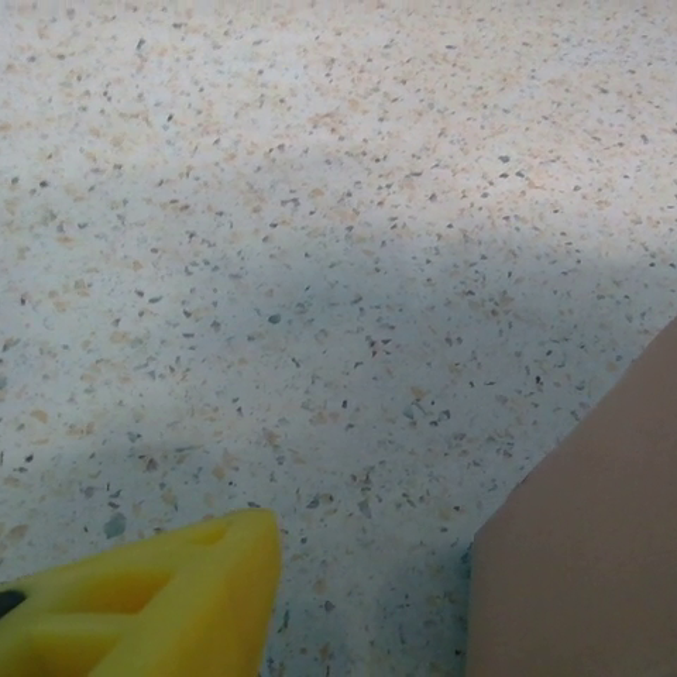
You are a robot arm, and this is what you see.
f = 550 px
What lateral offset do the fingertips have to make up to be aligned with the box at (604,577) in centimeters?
right: 2.3 cm

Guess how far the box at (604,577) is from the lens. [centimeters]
6.9 cm

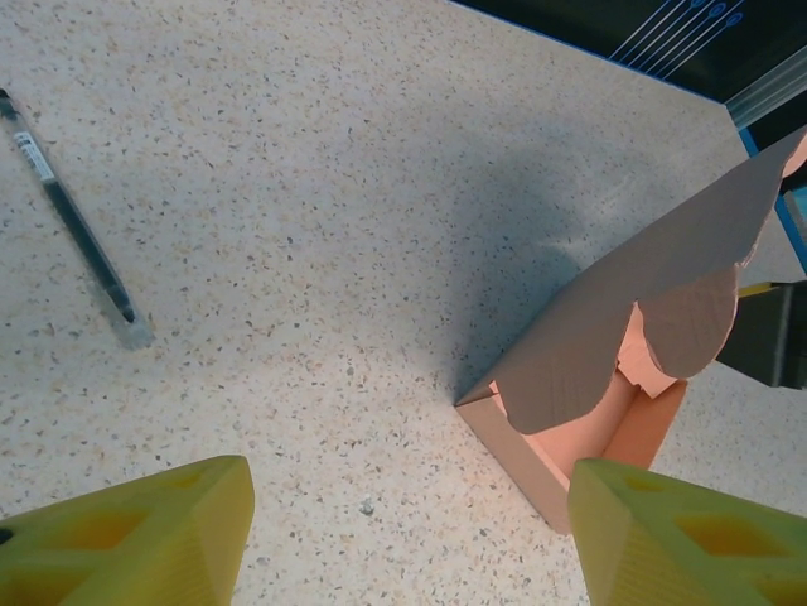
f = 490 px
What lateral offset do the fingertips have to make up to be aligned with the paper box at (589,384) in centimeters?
right: 7.7 cm

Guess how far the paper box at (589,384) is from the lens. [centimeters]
21.0 cm

